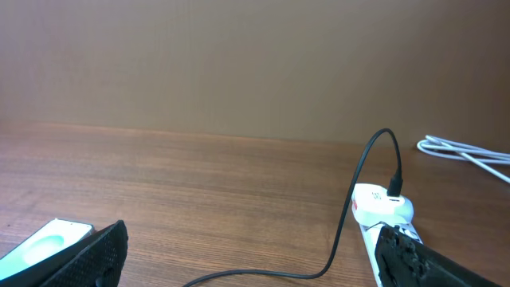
Straight-line range from the fingertips to the phone: 36.9cm.
